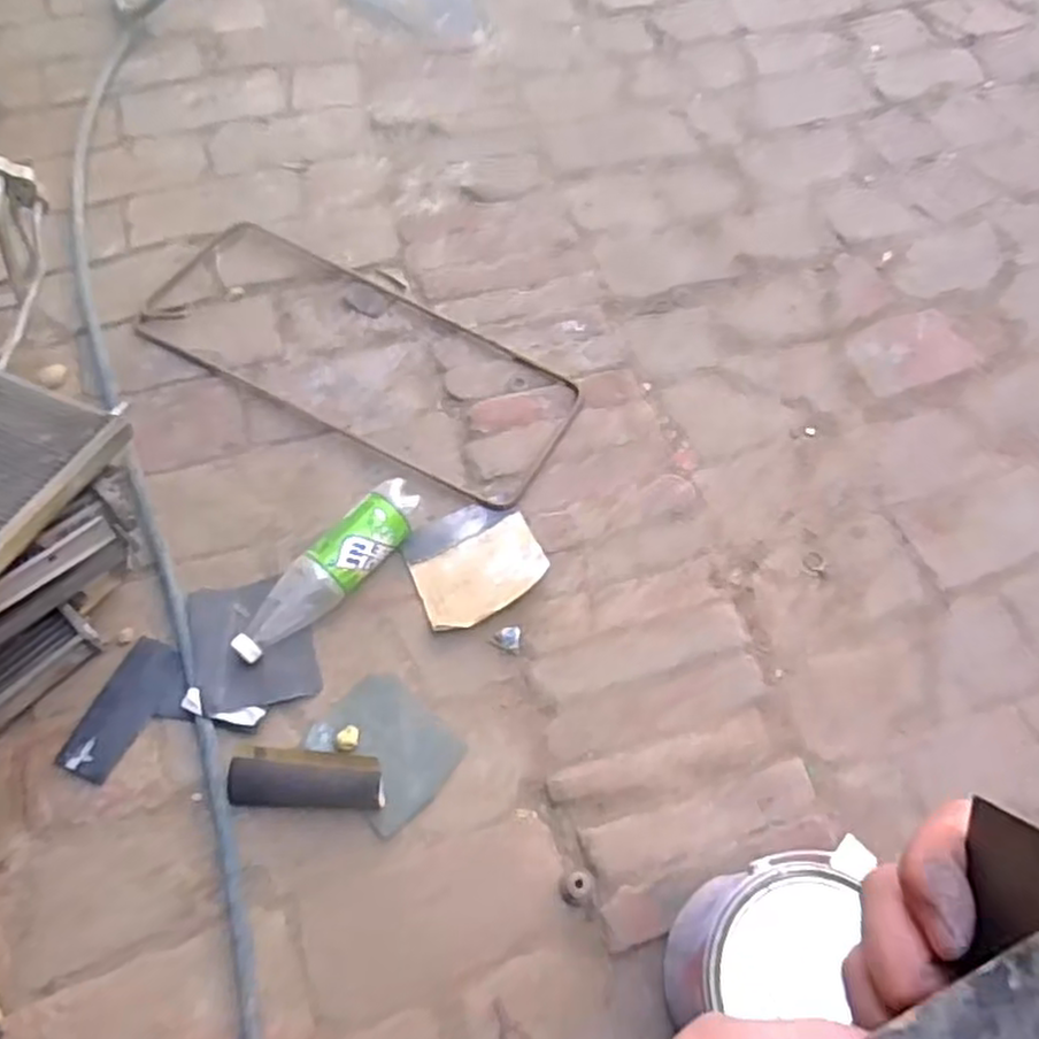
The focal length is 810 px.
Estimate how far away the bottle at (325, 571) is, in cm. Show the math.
Endpoints: (239, 658), (413, 494)
Physical size ≈ 24.9 cm
Size in pixels = √((413 - 239)² + (658 - 494)²) = 239 px
Distance = focal length · physical size / size in pixels = 810 · 24.9 / 239 = 84.4 cm
